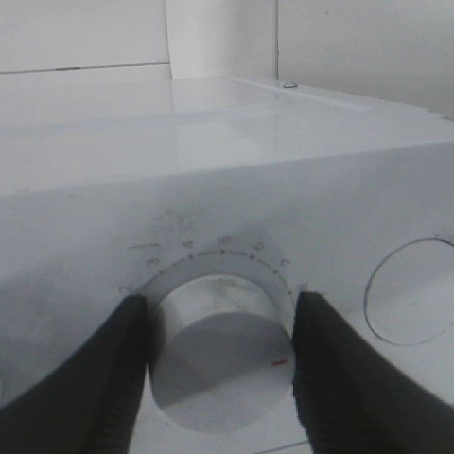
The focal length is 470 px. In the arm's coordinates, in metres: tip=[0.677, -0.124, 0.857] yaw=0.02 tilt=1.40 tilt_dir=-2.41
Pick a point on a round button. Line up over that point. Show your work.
Round button: pixel (415, 288)
Going straight down, the gripper lands at: (217, 331)
Offset right in the picture ≈ -0.001 m
Offset up in the picture ≈ -0.010 m (as if seen from straight overhead; perspective puts the point's pixel above the landing spot)
Picture right, in the arm's axes = (cos(yaw), sin(yaw)) = (cos(0.02), sin(0.02)) = (1.000, 0.020)
Picture up, in the arm's axes = (-sin(yaw), cos(yaw)) = (-0.020, 1.000)
Move = offset right × picture right + offset up × picture up = -0.001 × (1.000, 0.020) + (-0.010) × (-0.020, 1.000) = (-0.001, -0.010) m
Goal = tip + move = (0.677, -0.124) + (-0.001, -0.010) = (0.676, -0.134) m
Distance to move = √((-0.001)² + (-0.010)²) = 0.010 m
Lined up to begin with (within 0.02 m)? 0.010 < 0.02, so yes
